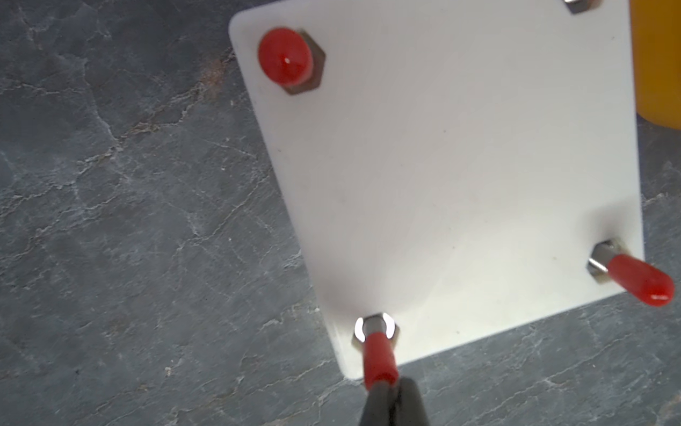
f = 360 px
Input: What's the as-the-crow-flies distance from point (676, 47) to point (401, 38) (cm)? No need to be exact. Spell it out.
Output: fourteen centimetres
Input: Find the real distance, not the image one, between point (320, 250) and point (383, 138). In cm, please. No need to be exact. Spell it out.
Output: four centimetres
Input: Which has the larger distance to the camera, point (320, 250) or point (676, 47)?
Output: point (676, 47)
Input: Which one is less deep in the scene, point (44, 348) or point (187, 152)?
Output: point (187, 152)
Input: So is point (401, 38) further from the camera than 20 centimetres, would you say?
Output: no
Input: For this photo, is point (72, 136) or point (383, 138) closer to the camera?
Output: point (383, 138)
